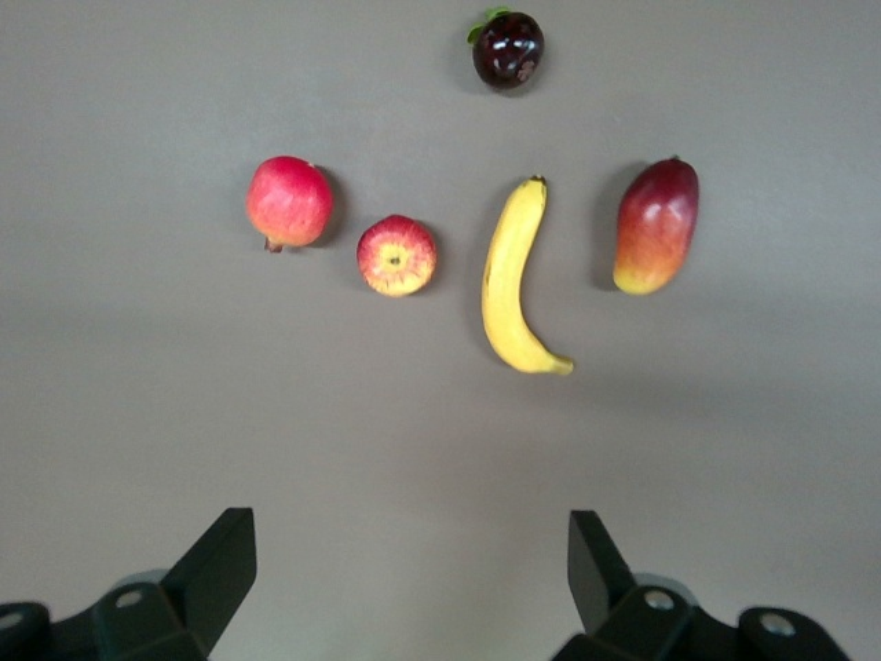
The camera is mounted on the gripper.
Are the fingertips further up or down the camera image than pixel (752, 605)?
up
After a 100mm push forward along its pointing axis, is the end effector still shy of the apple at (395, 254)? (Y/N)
Y
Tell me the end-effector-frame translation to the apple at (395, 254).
33mm to the left; 107mm up; 316mm forward
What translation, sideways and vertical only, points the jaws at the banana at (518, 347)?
80mm to the right; 21mm up
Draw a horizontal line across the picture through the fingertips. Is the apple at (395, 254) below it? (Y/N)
N
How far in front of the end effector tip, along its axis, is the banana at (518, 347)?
roughly 350mm
